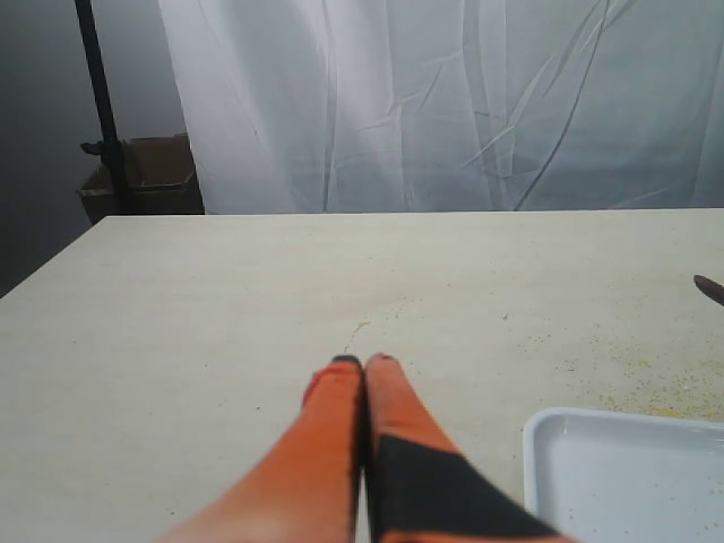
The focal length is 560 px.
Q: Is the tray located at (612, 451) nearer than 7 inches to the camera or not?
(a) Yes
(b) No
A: (b) No
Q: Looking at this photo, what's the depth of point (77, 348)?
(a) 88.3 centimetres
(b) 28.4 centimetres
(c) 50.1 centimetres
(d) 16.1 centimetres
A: (c) 50.1 centimetres
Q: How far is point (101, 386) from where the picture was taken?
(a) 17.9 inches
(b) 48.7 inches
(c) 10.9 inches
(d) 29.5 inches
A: (a) 17.9 inches
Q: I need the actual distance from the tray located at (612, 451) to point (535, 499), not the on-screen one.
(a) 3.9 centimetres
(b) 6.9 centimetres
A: (b) 6.9 centimetres
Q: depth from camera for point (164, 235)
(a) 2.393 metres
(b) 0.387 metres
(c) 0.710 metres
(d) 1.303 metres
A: (c) 0.710 metres
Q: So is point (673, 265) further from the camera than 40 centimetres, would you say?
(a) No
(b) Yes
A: (b) Yes
